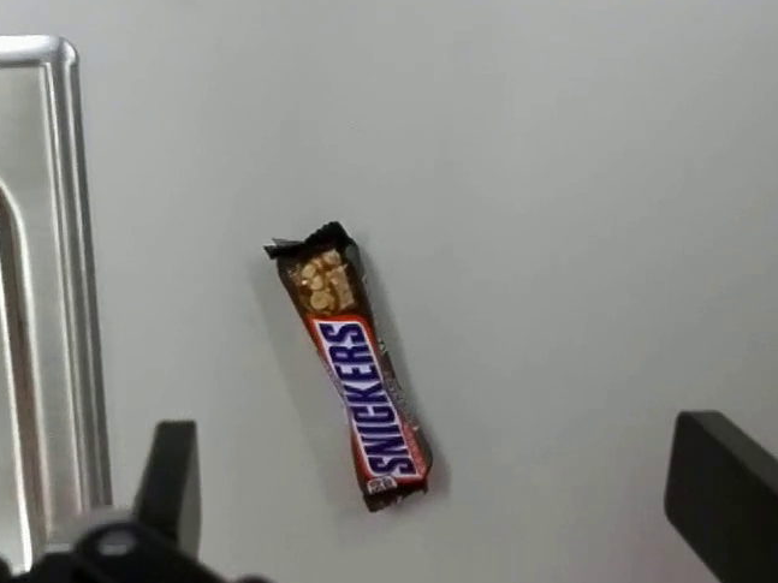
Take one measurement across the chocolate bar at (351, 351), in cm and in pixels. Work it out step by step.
Physical size ≈ 12.1 cm
Endpoints: (307, 238), (407, 493)
Apparent size = √((407 − 307)² + (493 − 238)²) = 274 px
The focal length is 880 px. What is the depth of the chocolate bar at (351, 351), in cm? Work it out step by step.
Depth = focal length × physical size ÷ apparent size = 880 × 12.1 ÷ 274 = 38.9 cm
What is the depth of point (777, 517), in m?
0.127
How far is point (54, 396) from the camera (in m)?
0.386
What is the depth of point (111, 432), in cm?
40.1
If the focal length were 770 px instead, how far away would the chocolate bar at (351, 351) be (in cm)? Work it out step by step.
Depth = focal length × physical size ÷ apparent size = 770 × 12.1 ÷ 274 = 34.0 cm
